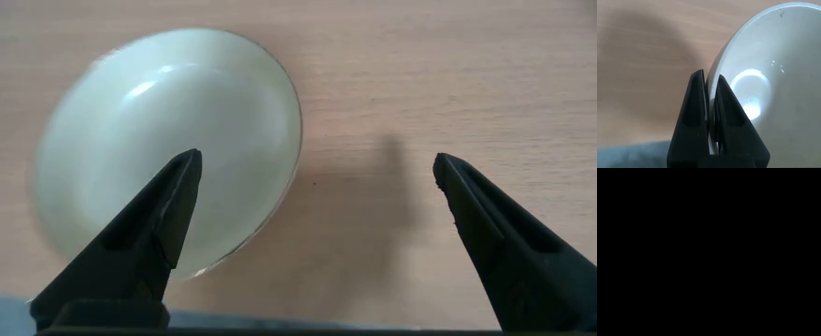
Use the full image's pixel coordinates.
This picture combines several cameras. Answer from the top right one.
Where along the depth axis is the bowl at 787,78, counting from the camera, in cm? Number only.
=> 17.3
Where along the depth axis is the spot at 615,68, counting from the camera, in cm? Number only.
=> 17.1
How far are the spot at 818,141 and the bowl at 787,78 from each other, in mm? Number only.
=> 63
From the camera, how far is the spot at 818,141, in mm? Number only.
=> 157
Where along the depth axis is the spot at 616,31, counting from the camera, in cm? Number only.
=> 18.8
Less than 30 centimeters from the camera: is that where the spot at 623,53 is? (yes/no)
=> Yes.
